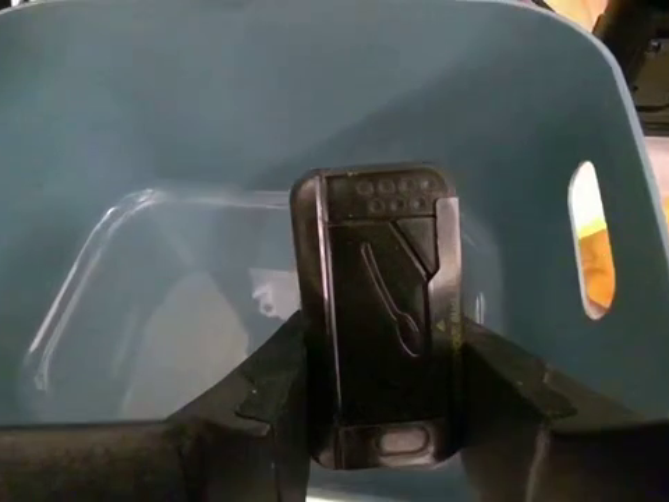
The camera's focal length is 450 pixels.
How far away from the viewer does pixel (0,45) sit?

approximately 22.5cm

Where along the depth axis is the flat dark tin seen at (374,292), counting from the camera?

approximately 8.2cm

Give the depth of pixel (560,109) relative to the camera.

approximately 18.9cm

What is the distance between the camera and pixel (241,267)?

approximately 26.7cm

Compute the depth of pixel (531,409) in camera coordinates.

approximately 6.1cm

Estimate depth: pixel (169,180).

approximately 30.0cm

Camera-to-pixel (245,439) range?

approximately 4.7cm

